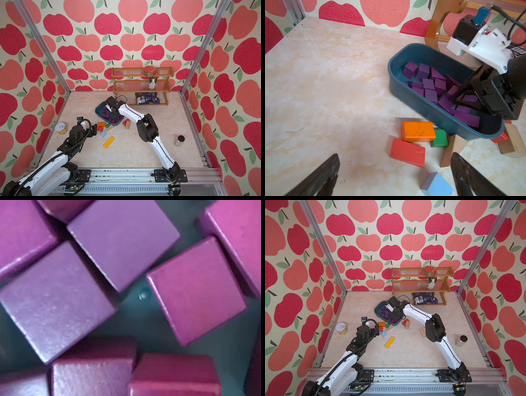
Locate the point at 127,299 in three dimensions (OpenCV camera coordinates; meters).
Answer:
(-0.001, 0.000, 0.129)

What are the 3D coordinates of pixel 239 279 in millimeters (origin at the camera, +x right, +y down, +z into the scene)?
(46, -7, 106)

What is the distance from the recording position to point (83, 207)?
0.099 meters

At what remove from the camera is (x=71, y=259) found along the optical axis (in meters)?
0.101

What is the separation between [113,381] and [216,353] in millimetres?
53

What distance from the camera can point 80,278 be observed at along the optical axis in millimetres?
101

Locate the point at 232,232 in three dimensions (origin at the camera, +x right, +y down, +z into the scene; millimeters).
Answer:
(39, -23, 96)

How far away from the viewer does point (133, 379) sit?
0.295 feet

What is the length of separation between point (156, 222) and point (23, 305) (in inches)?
2.17

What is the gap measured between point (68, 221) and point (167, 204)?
4.9cm

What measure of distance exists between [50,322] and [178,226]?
2.64 inches

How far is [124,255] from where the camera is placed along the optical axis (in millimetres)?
100

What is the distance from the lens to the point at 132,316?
130 mm

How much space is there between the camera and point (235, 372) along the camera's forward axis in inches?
5.11

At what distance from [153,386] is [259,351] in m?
0.064

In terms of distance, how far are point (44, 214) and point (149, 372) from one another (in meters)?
0.065

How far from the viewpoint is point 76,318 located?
10.3 cm

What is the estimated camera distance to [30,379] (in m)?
0.117
